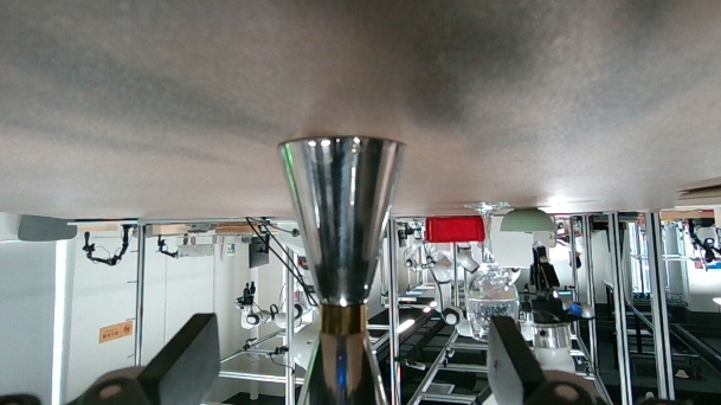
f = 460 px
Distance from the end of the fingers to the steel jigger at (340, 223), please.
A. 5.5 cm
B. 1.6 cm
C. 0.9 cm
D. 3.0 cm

A.

